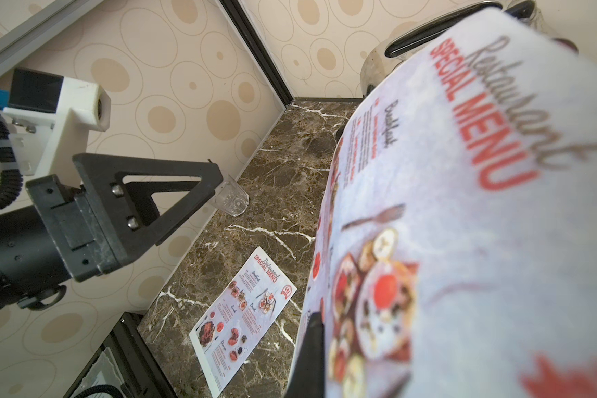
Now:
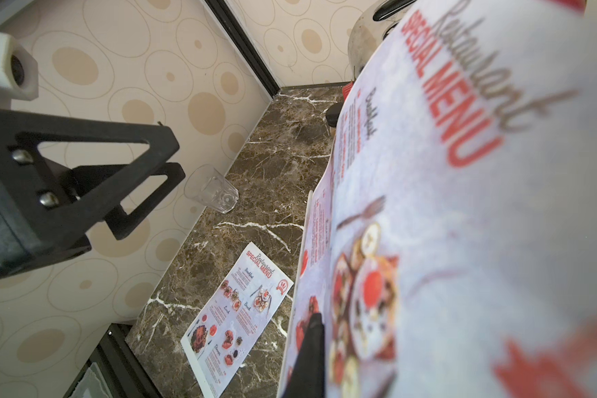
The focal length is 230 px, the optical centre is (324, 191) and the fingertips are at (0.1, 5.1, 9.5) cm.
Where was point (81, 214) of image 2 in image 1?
[153, 235]
